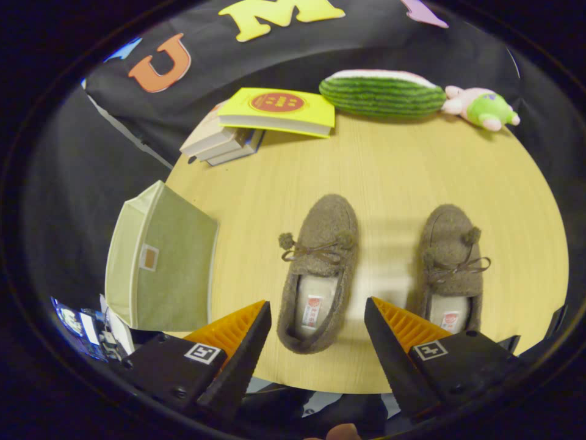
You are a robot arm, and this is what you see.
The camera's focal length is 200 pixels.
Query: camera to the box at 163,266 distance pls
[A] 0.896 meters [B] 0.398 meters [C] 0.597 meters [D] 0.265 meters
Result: [D]
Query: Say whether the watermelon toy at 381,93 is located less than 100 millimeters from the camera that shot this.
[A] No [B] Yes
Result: [A]
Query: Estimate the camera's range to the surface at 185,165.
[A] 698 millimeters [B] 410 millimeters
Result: [A]
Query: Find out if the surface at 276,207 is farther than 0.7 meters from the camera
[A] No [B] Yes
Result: [A]
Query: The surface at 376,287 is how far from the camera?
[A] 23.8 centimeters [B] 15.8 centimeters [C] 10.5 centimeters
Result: [A]
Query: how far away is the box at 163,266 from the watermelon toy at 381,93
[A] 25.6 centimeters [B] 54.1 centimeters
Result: [B]
